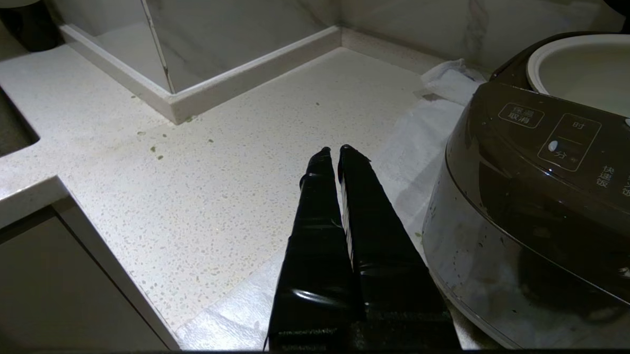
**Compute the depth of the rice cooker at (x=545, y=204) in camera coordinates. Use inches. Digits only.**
6.9

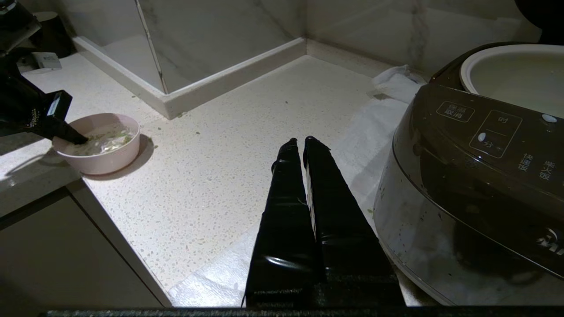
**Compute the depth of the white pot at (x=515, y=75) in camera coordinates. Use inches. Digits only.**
14.4

